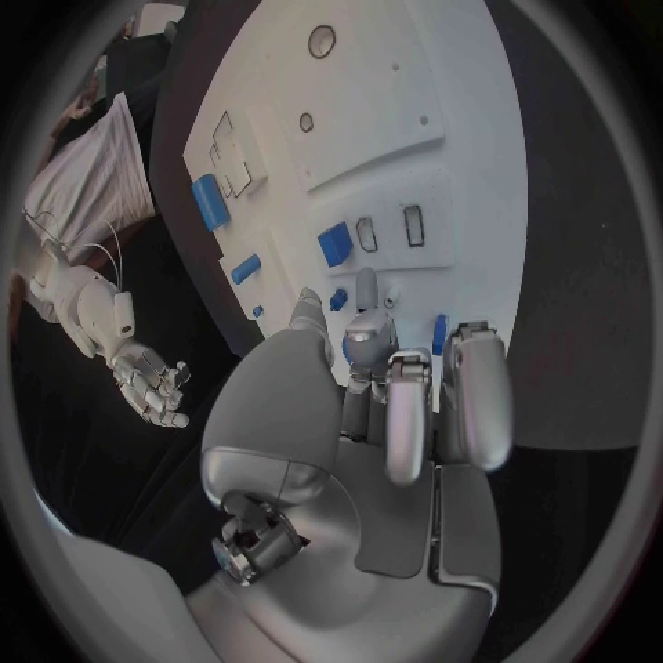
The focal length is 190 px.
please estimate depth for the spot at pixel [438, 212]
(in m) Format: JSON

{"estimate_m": 0.105}

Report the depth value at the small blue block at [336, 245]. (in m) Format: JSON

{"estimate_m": 0.138}

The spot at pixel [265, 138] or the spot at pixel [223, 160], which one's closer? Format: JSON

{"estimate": "spot at pixel [265, 138]"}

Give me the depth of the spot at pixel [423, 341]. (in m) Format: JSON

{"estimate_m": 0.177}

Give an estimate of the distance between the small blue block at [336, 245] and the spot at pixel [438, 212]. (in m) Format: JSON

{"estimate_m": 0.076}

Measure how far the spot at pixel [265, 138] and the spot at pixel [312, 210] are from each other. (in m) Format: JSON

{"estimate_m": 0.080}

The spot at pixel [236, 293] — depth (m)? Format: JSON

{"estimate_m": 0.309}

